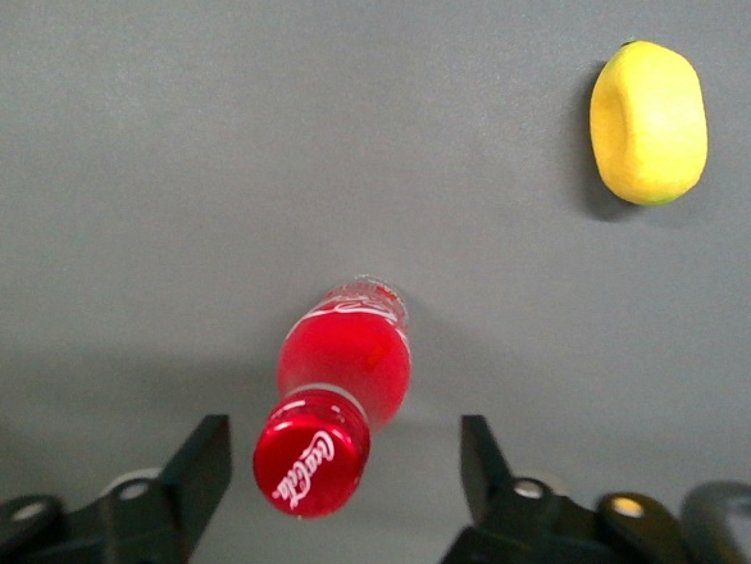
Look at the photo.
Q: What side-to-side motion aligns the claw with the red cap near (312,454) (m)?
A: left by 0.003
